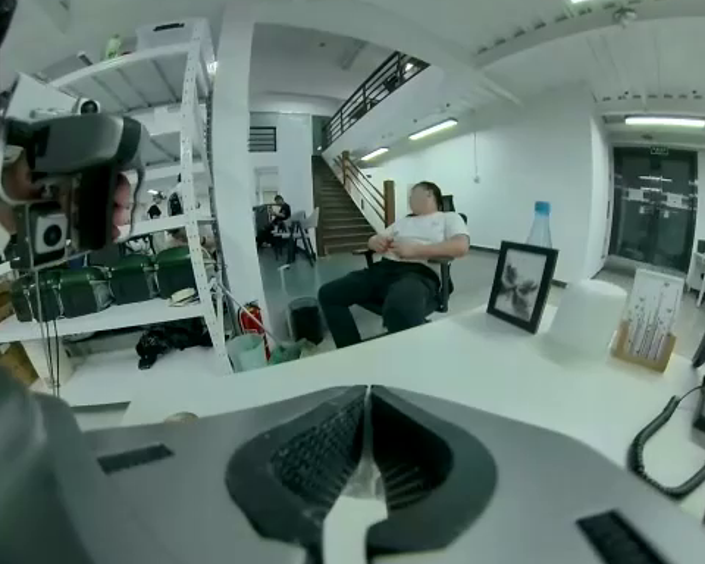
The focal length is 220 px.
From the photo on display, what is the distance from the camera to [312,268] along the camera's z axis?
316.2 centimetres

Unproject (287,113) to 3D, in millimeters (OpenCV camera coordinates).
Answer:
(-2374, -5805, 6469)

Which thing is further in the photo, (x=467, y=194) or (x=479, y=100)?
(x=467, y=194)

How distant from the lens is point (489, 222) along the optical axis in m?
3.39

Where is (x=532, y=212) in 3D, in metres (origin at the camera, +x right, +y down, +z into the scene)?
(2.709, -1.066, 2.637)

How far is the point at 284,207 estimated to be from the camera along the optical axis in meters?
5.03

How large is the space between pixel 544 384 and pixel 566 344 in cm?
11.6

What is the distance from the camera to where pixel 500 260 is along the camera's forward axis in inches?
15.24

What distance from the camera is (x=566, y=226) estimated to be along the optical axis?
2.22 meters

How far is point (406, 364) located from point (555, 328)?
283mm

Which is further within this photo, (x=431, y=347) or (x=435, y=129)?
(x=435, y=129)

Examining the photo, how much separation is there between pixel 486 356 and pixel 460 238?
1.03m

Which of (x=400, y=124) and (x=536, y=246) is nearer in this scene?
(x=536, y=246)

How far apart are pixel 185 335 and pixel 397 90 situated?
14.556 ft

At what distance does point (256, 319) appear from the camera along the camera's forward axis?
53.17 inches

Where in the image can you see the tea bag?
[364,479]

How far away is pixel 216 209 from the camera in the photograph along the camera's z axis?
4.110ft

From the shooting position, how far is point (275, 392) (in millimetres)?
265
